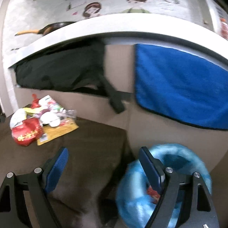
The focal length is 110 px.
Report the point-to-point distance between the red bag at <26, 134> and the flat yellow packet at <58, 131>.
A) 23.9 cm B) 10.9 cm
B)
What distance is there between the surface at <20, 130> and the surface at <113, 182>?
A) 29.7 cm B) 42.4 cm
A)
Is it the flat yellow packet at <58, 131> or the red bag at <26, 134> that's farther from the camera?
A) the red bag B) the flat yellow packet
B)
Next: the surface at <45, 39> or the surface at <113, 182>, which is closer to the camera?
A) the surface at <45, 39> B) the surface at <113, 182>
B)
Is the gap between the camera and the surface at <116, 194> smaller than 10 cm?
A) No B) Yes
A)
Give the range difference of the surface at <50, 75> relative to the surface at <168, 155>.
A) 7.2 cm B) 13.1 cm C) 4.0 cm D) 23.9 cm
A)
Checking: how far is the surface at <82, 165> from my camera right now?
A) 11.2 cm B) 21.8 cm
B)
Say the depth of the surface at <20, 130>.
A) 41.0 cm B) 22.9 cm C) 73.2 cm
B)
